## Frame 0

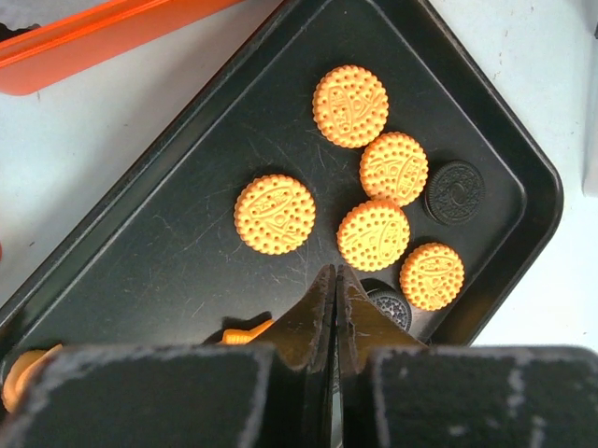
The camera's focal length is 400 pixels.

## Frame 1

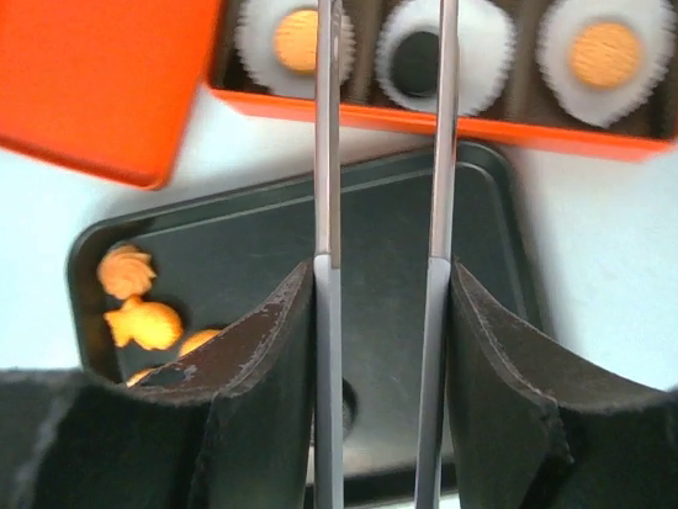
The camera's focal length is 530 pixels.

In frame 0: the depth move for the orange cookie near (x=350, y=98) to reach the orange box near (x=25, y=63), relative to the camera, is closer
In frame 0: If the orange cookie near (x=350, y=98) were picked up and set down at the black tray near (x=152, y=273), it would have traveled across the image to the left.
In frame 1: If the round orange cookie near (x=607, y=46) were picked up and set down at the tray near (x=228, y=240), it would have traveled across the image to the left.
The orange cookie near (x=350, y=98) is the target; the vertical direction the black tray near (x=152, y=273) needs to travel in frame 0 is up.
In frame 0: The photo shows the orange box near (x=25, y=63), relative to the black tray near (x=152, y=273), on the left.
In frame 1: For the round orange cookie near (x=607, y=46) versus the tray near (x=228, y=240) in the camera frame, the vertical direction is up.
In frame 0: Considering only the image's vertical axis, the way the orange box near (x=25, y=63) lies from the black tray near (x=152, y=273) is up.
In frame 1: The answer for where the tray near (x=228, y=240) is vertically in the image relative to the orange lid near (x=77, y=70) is down.
